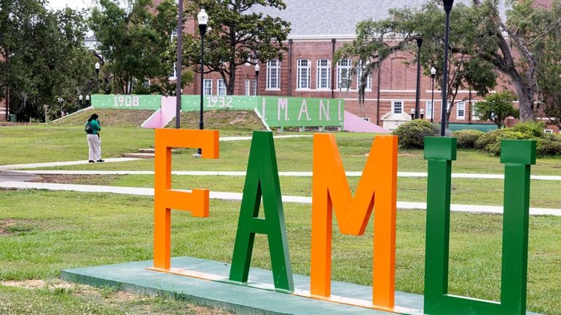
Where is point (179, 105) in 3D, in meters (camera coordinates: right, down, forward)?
(-3.49, -1.81, 32.12)

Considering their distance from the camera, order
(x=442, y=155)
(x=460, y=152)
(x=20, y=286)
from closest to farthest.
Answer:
(x=442, y=155), (x=20, y=286), (x=460, y=152)

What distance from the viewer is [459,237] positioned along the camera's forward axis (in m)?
12.9

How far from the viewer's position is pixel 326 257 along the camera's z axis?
7984mm

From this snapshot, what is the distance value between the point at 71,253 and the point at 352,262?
340 cm

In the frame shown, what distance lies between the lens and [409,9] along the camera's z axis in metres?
41.2

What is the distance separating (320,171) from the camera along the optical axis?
7.94 metres

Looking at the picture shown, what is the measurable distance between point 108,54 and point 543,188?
157 ft

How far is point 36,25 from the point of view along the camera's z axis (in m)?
26.0

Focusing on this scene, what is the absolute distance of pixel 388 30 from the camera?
40969 mm

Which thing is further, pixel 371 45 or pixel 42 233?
pixel 371 45

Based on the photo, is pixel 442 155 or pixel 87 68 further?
pixel 87 68

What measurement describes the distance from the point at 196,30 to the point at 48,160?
4109cm

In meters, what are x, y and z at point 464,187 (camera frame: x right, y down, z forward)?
(4.22, 0.68, 21.30)

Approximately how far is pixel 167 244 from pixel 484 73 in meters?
37.1

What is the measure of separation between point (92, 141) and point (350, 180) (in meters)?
10.7

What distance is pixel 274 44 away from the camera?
7194cm

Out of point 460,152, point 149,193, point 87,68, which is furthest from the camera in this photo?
point 87,68

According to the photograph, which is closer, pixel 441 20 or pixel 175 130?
pixel 175 130

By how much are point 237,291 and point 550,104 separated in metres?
56.6

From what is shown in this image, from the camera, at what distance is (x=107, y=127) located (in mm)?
48688

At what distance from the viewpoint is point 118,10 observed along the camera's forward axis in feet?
210

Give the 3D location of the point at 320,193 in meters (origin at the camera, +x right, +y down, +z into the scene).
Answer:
(0.34, 0.31, 7.98)
